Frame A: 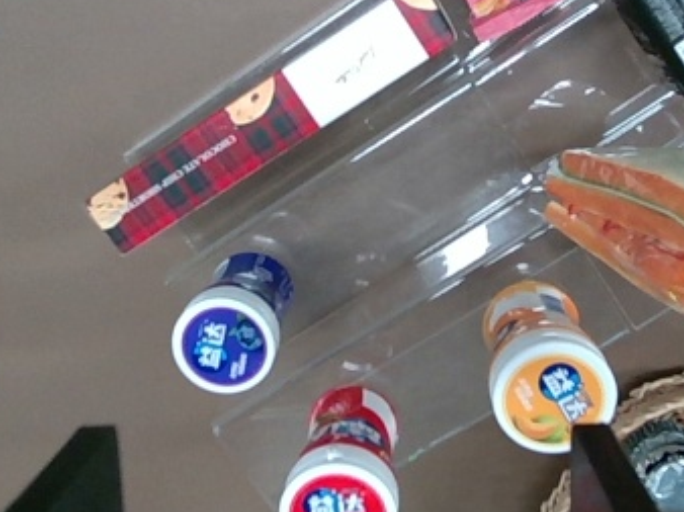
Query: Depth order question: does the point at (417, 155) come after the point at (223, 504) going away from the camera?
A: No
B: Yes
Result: A
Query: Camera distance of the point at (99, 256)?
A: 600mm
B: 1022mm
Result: A
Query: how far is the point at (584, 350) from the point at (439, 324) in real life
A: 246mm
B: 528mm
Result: A
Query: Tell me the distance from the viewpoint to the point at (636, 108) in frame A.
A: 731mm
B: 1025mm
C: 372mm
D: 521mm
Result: D
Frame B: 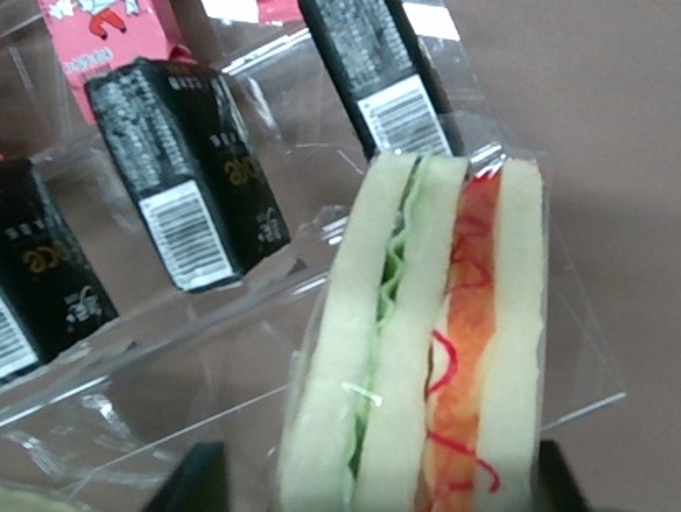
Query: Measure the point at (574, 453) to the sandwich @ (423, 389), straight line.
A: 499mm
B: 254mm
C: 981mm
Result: B
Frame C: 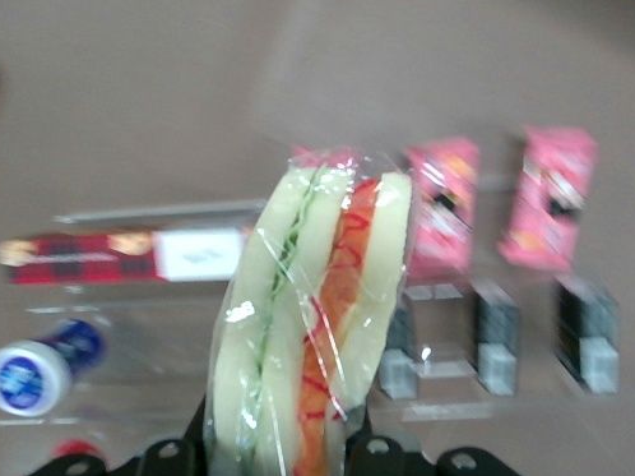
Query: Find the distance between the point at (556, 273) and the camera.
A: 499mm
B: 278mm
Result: A
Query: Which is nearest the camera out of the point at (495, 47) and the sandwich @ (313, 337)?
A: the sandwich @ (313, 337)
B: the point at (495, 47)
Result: A
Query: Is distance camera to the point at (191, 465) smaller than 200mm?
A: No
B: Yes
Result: B
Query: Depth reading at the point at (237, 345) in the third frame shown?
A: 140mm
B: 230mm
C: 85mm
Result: A
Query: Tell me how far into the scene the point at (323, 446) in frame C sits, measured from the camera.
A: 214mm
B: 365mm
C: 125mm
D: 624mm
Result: C
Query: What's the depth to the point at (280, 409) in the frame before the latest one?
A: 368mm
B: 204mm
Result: A
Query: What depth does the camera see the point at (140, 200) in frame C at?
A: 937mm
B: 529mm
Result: B
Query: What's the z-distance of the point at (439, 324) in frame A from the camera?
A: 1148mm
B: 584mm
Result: B
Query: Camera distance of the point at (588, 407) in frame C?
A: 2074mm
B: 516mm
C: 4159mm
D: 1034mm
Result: B
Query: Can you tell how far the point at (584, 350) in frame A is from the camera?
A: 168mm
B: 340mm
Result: B
